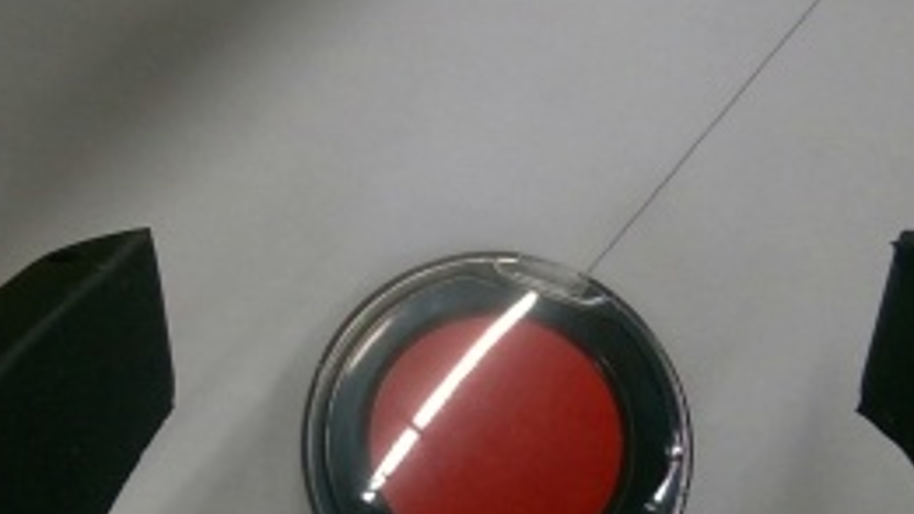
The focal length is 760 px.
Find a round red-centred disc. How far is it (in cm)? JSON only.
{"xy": [499, 428], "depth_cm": 12.2}
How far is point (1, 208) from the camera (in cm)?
13.5
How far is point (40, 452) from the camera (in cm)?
6.8
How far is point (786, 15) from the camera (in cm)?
15.8
